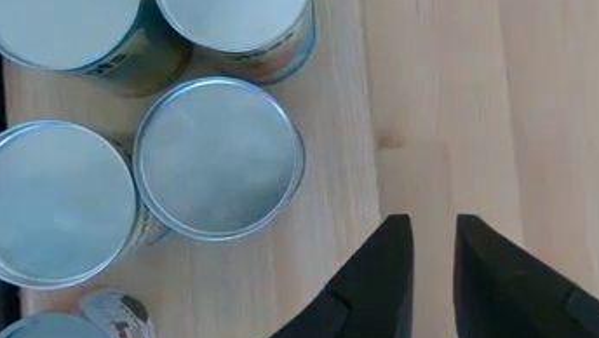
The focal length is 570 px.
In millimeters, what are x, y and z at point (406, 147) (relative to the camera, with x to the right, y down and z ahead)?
(74, -15, 381)

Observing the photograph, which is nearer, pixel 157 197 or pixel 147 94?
pixel 157 197

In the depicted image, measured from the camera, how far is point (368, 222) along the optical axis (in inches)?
13.39

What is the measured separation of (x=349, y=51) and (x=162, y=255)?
0.532 feet

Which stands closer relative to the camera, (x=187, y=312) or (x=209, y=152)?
(x=209, y=152)

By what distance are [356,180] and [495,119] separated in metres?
0.116

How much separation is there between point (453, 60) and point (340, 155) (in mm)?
113

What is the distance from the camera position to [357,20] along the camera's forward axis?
0.338 meters

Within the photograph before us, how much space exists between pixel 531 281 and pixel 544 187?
1.097ft

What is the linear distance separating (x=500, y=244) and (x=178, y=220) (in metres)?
0.182

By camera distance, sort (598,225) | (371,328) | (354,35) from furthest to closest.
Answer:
1. (598,225)
2. (354,35)
3. (371,328)

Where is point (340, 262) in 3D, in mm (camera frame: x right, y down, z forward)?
(26, 55, 342)

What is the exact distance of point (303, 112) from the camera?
1.115 ft

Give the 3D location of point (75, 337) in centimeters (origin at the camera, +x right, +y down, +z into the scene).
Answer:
(-10.6, 8.1, 29.6)

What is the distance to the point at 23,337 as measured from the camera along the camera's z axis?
11.78 inches

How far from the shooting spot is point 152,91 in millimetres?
336

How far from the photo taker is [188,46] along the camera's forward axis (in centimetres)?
32.4

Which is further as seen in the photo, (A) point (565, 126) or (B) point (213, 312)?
(A) point (565, 126)

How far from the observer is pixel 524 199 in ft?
1.239

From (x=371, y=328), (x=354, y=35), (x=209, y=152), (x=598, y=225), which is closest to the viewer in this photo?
(x=371, y=328)

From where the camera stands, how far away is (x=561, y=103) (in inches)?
14.76

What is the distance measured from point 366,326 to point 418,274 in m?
0.333

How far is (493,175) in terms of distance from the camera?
1.242 feet
